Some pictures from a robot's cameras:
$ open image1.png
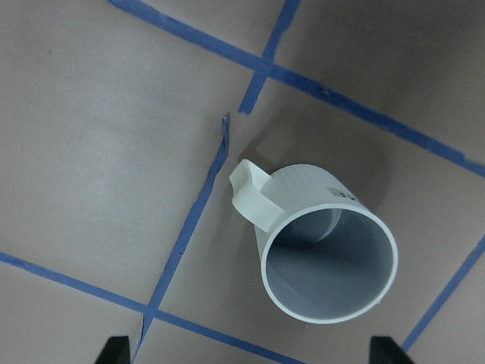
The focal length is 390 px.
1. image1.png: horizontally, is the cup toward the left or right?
right
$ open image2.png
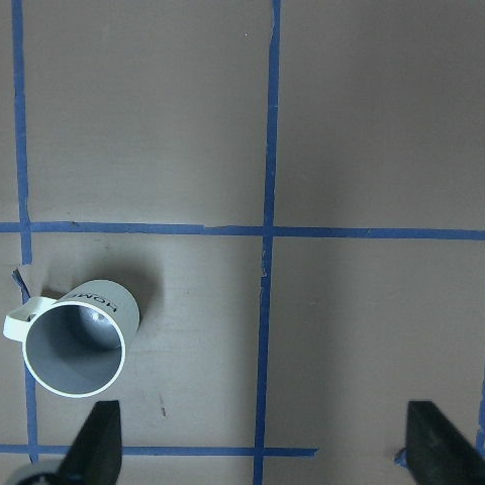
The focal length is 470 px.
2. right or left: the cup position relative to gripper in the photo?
left
